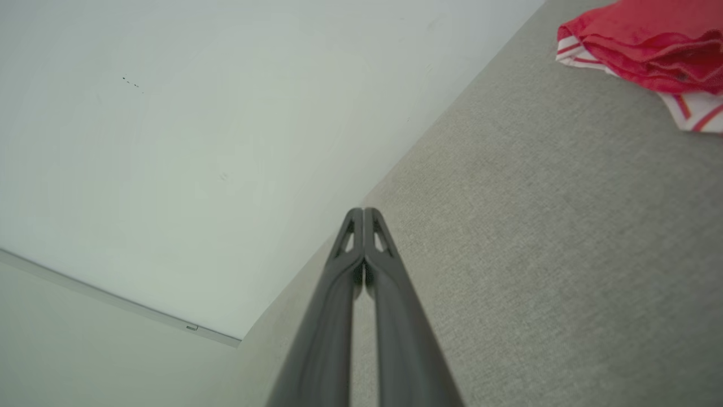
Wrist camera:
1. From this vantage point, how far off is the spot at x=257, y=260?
around 33.3 in
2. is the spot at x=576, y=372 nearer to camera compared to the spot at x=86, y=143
yes
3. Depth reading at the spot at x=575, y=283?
around 6.1 in
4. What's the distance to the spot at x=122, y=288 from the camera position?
around 36.2 in
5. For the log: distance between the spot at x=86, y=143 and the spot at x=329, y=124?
around 23.5 in
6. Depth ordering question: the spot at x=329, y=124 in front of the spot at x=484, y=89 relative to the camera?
no
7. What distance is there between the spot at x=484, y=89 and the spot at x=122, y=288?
around 47.5 in
